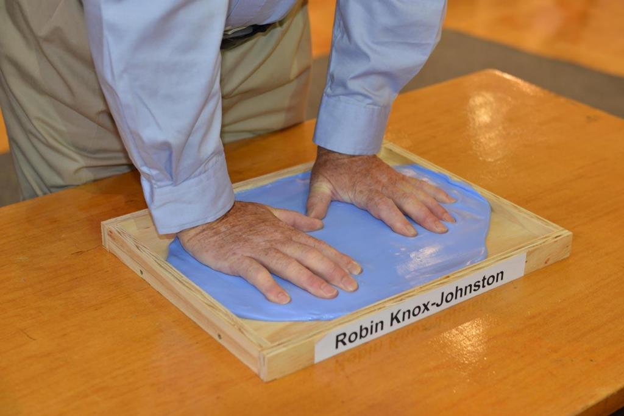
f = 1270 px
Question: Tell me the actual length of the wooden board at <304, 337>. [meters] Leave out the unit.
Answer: 0.46

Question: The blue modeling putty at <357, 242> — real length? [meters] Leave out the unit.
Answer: 0.36

